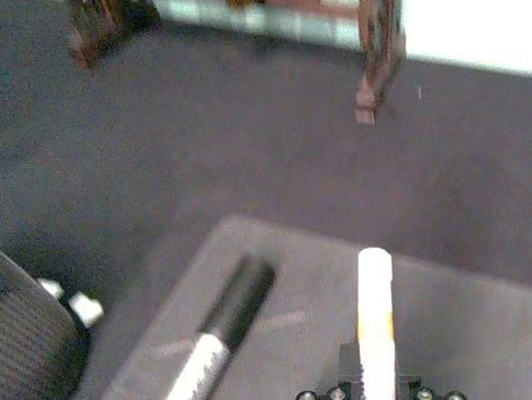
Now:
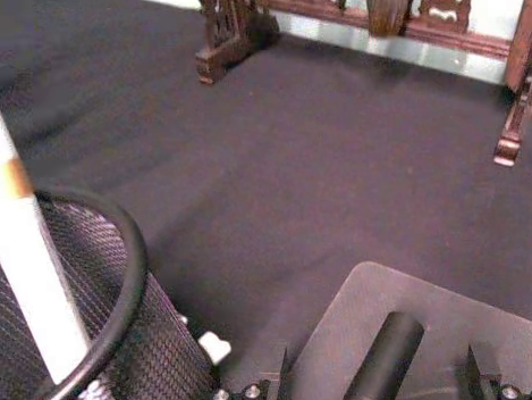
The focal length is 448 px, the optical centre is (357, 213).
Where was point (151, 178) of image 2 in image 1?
[25, 163]
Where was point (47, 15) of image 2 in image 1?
out of view
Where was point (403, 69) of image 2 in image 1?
[278, 43]
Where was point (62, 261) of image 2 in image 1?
out of view
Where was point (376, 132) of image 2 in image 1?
[249, 101]
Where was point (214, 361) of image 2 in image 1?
[84, 318]
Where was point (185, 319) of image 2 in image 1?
[52, 285]
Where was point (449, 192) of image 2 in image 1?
[313, 148]
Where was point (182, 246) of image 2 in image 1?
[55, 221]
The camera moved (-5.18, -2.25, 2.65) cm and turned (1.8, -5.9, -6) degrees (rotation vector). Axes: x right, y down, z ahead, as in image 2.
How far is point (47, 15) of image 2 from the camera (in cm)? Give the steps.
In image 1: out of view, so can't triangulate
Depth by eye ≈ 48.1 cm
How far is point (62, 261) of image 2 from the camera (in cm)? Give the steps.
In image 1: out of view, so can't triangulate
Depth by eye ≈ 16.3 cm
